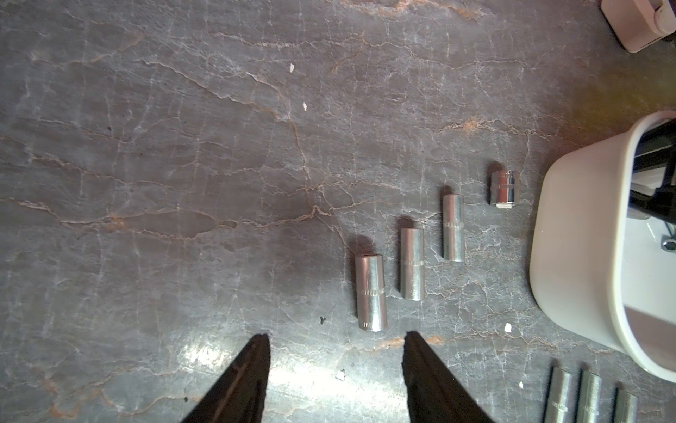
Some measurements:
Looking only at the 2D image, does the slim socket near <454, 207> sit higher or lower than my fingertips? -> higher
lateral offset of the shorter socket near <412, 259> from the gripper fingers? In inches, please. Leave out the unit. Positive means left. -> -2.2
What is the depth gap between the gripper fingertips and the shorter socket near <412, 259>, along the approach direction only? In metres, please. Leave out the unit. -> 0.074
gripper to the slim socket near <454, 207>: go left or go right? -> right
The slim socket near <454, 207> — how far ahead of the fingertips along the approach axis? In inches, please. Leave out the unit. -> 4.0
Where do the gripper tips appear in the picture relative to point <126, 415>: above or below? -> above
